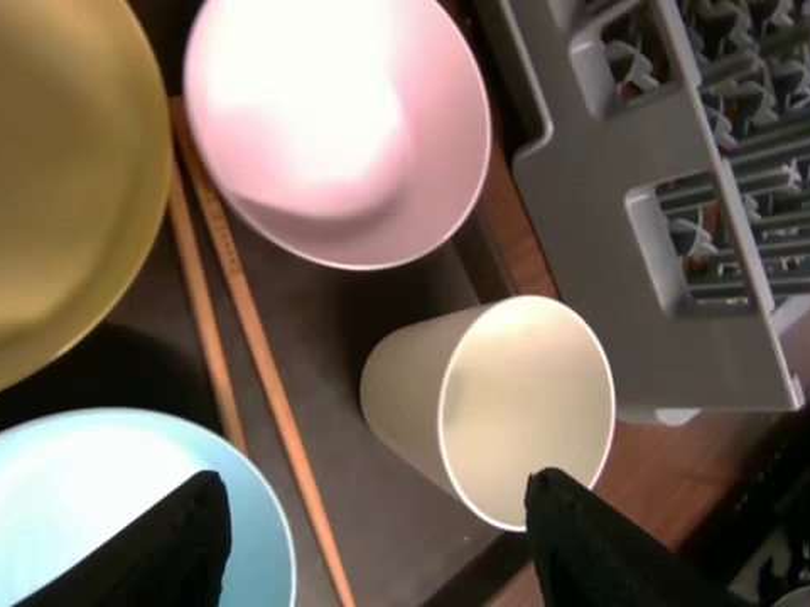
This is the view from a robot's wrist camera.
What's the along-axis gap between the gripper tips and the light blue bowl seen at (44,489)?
0.070 metres.
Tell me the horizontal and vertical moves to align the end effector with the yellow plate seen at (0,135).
Left 0.130 metres; up 0.042 metres.
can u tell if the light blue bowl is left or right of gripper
Left.
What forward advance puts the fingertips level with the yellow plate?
0.125 metres.
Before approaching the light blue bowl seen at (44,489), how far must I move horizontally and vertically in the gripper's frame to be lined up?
Left 0.114 metres; down 0.069 metres.
